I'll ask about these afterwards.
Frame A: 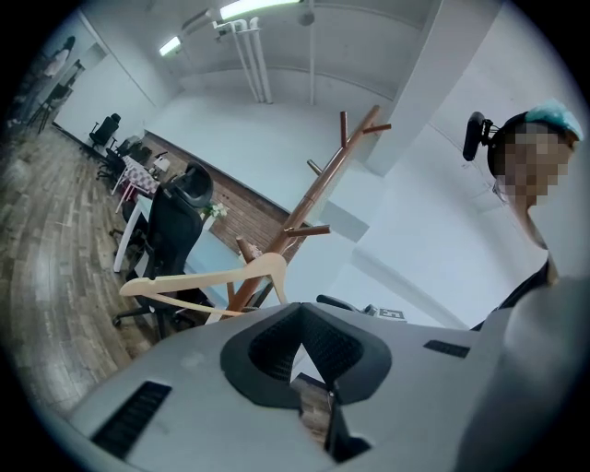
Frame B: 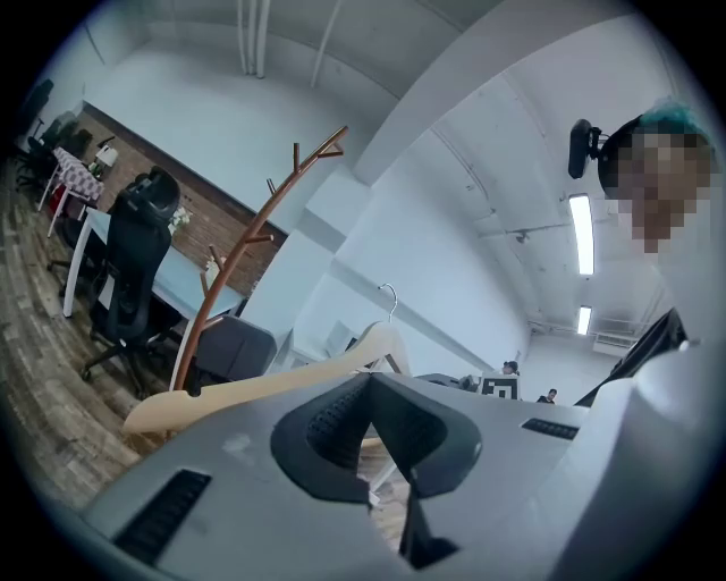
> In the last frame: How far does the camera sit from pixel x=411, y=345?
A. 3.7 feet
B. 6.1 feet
B
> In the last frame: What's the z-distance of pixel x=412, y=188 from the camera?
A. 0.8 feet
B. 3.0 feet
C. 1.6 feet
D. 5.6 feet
D
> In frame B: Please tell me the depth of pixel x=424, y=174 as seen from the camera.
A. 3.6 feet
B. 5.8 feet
B
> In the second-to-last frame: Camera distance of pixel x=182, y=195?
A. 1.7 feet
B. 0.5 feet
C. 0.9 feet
A
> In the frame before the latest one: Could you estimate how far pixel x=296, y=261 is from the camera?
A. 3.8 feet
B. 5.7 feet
A
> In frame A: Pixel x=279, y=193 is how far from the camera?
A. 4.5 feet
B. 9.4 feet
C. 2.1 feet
A
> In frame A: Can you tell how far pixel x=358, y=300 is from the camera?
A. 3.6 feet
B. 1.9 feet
A
